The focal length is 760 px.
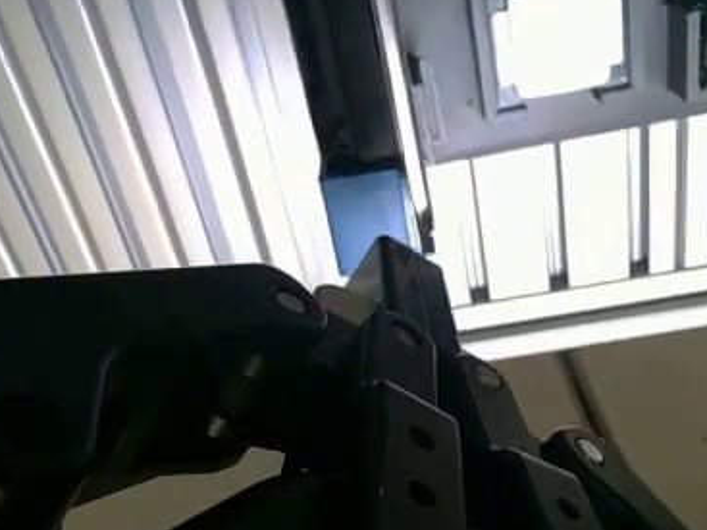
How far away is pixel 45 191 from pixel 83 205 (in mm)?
18

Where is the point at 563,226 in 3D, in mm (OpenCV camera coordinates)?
(99, -18, 358)

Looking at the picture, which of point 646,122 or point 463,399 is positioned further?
point 646,122

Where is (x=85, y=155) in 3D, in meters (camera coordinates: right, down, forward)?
(-0.119, -0.049, 0.345)

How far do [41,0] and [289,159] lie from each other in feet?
0.385

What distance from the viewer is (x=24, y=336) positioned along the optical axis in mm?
81

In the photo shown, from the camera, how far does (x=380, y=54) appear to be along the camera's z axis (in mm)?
172

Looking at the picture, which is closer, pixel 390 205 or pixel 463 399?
pixel 463 399

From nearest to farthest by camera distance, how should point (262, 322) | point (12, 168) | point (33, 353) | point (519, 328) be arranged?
point (33, 353)
point (262, 322)
point (12, 168)
point (519, 328)

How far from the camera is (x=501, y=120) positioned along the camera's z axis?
0.324 meters

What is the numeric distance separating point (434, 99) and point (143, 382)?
250 mm

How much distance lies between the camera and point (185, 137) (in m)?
0.340

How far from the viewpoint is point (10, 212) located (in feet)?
1.180

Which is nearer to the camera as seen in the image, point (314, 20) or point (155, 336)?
point (155, 336)

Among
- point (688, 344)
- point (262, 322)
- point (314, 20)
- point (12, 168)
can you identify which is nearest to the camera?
point (262, 322)

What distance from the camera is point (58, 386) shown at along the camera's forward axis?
0.077m

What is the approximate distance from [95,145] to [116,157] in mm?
10

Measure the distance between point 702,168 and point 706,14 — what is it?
0.080m

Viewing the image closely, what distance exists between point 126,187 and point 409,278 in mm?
240

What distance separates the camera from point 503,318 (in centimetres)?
38.2

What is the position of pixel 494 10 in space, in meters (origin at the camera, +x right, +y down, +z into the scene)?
(0.054, -0.097, 0.295)

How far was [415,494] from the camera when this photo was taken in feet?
0.273

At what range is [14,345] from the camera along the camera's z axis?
0.079 meters
